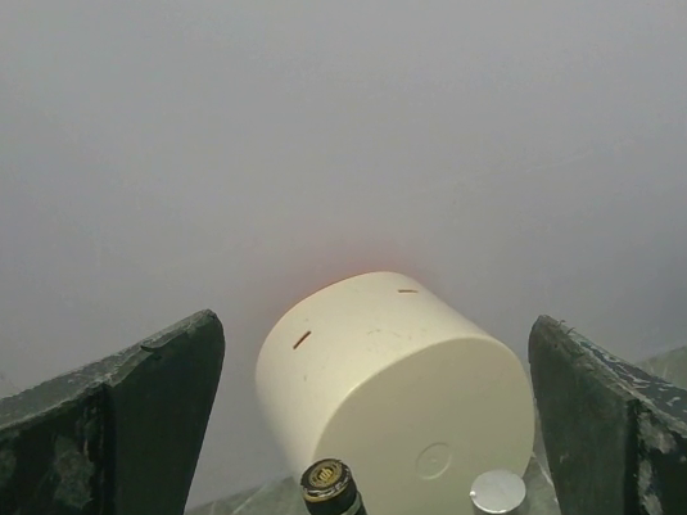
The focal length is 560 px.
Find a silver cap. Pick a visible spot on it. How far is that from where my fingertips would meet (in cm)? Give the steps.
Where the fingertips would meet: pixel (373, 325), depth ≈ 14.9 cm
Silver cap: pixel (498, 491), depth ≈ 32.0 cm
Forward = object depth − fingertip depth = 32.0 − 14.9 = 17.1 cm
Right of the fingertips ≈ 6.6 cm
Down from the fingertips ≈ 11.6 cm
Straight-line distance = √(forward² + right² + down²) = √(17.1² + 6.6² + 11.6²) = 21.7 cm
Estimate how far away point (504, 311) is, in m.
0.68
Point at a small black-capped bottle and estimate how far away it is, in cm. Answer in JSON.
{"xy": [328, 487], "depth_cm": 29.4}
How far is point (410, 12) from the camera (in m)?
0.54
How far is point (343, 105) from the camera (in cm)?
56.4
